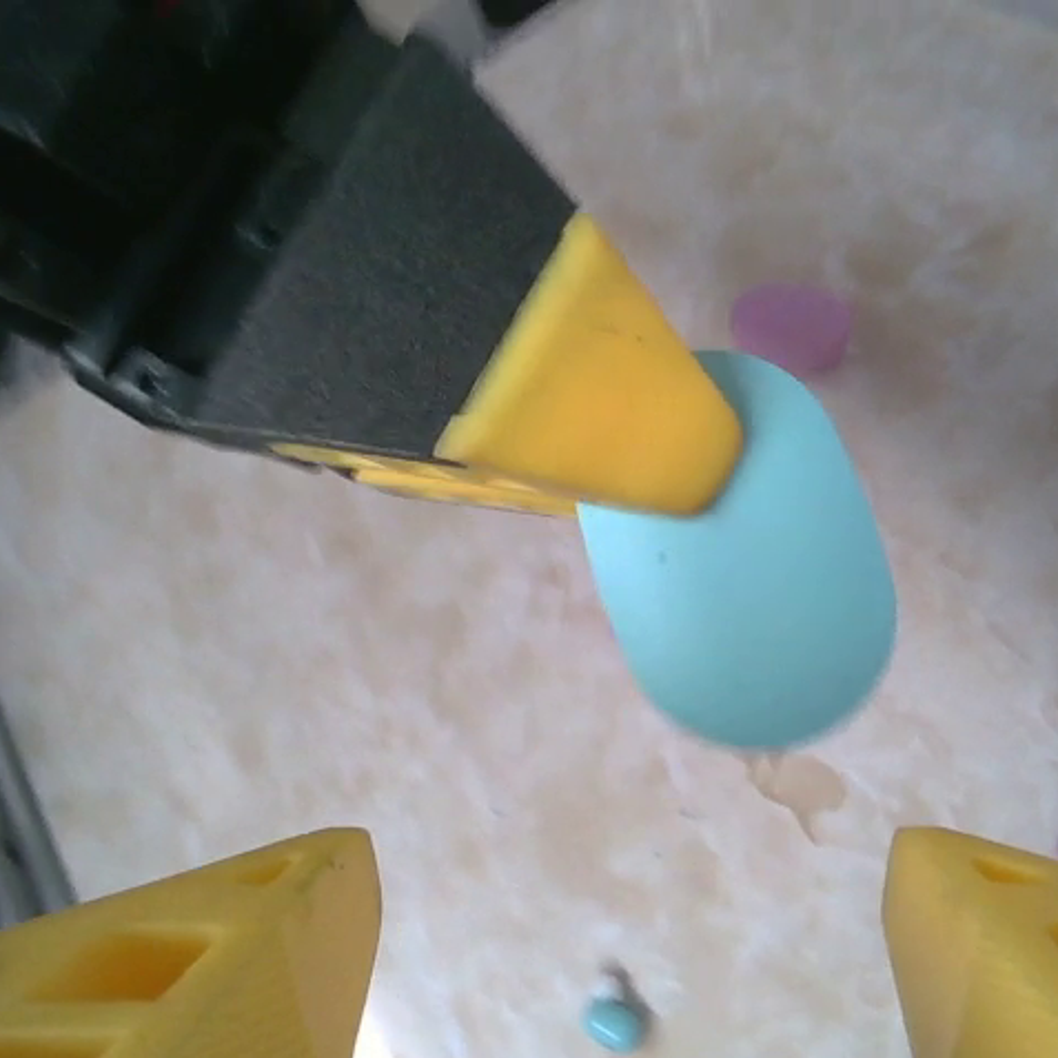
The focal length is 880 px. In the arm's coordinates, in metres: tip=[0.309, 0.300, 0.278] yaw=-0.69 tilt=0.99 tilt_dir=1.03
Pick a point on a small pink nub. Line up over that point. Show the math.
Small pink nub: pixel (792, 327)
Going straight down, the gripper lands at: (791, 989)
Gap right in the picture ≈ 0.030 m
Gap up in the picture ≈ 0.287 m
Picture right, in the arm's axes = (cos(yaw), sin(yaw)) = (cos(-0.69), sin(-0.69)) = (0.771, -0.637)
Picture up, in the arm's axes = (-sin(yaw), cos(yaw)) = (0.637, 0.771)
Move = gap right × picture right + gap up × picture up = 0.030 × (0.771, -0.637) + 0.287 × (0.637, 0.771) = (0.206, 0.202) m
Target = tip + move = (0.309, 0.300) + (0.206, 0.202) = (0.515, 0.502) m
Length of the move = √(0.206² + 0.202²) = 0.289 m
Already lined up (within 0.02 m)? 0.289 ≥ 0.02, so no
